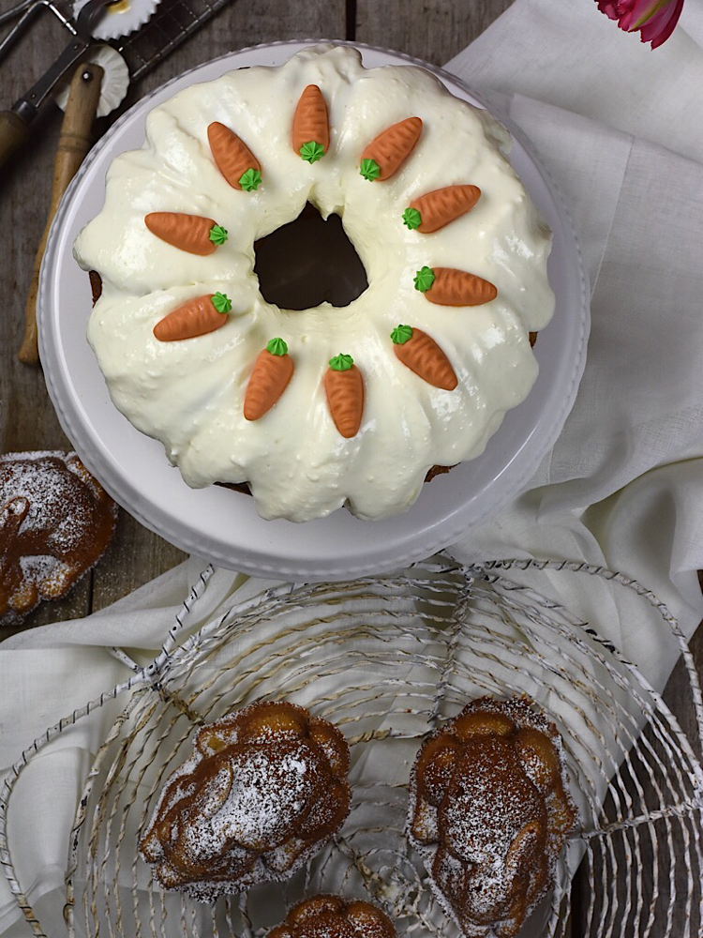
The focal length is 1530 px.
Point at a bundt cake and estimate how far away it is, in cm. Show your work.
Pixel: (321, 356)
Opposite edges: (104, 375), (524, 195)
Size in pixels = √((524 - 104)² + (375 - 195)²) = 457 px
Actual size ≈ 23.3 cm
Depth = focal length × actual size / size in pixels = 1530 × 23.3 / 457 = 78.0 cm
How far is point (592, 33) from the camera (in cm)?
93.9
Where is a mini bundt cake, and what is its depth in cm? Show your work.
Pixel: (248, 802)
Opposite edges: (158, 879), (335, 729)
Size in pixels = √((335 - 158)² + (879 - 729)²) = 232 px
Actual size ≈ 13.3 cm
Depth = focal length × actual size / size in pixels = 1530 × 13.3 / 232 = 87.7 cm
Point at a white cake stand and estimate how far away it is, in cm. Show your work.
Pixel: (236, 513)
Opposite edges: (41, 352), (559, 431)
Size in pixels = √((559 - 41)² + (431 - 352)²) = 524 px
Actual size ≈ 29.6 cm
Depth = focal length × actual size / size in pixels = 1530 × 29.6 / 524 = 86.4 cm
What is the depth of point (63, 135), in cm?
96.3
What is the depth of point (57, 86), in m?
0.978
